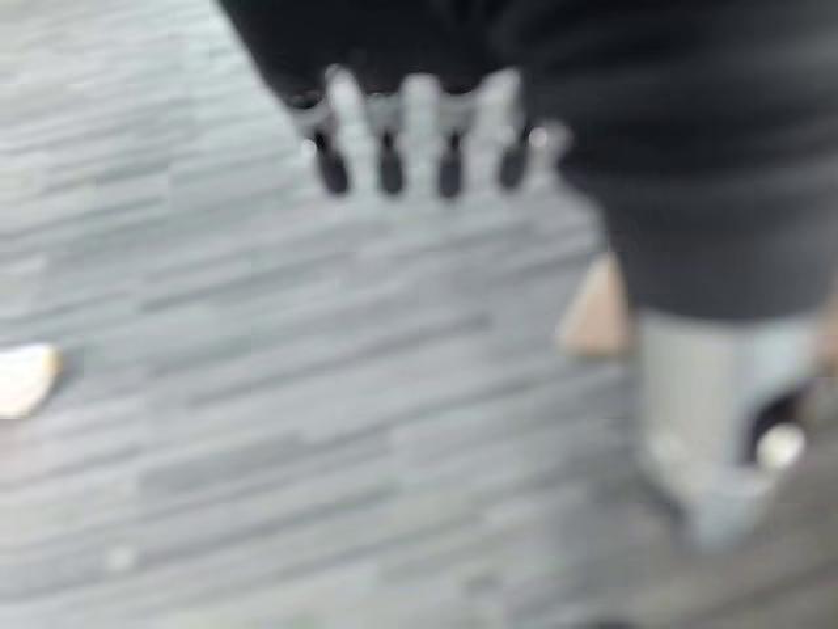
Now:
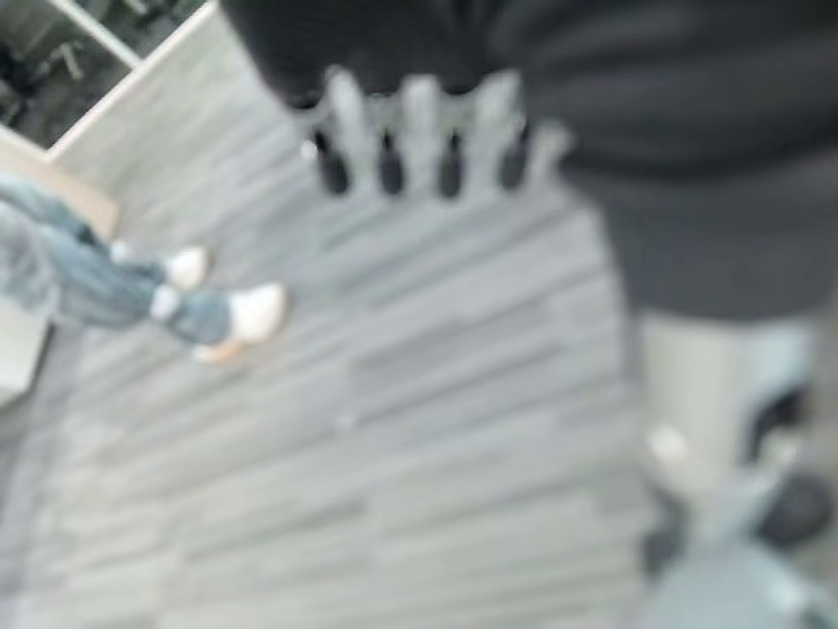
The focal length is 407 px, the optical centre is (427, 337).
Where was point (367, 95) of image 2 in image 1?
on the gripper
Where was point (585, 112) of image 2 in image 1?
on the gripper
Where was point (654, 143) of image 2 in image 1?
on the gripper
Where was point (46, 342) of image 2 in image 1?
out of view
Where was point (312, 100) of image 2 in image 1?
on the gripper
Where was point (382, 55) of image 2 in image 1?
on the gripper
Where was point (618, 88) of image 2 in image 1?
on the gripper
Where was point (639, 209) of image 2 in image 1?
on the gripper
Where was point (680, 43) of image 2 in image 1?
on the gripper
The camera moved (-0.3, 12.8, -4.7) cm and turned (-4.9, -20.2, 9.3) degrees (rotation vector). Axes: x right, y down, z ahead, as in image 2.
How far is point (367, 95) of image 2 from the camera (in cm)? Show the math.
Same point in image 1: it moves with the camera, so can't triangulate
Depth ≈ 10.6 cm
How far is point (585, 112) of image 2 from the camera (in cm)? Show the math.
Same point in image 1: it moves with the camera, so can't triangulate
Depth ≈ 7.0 cm
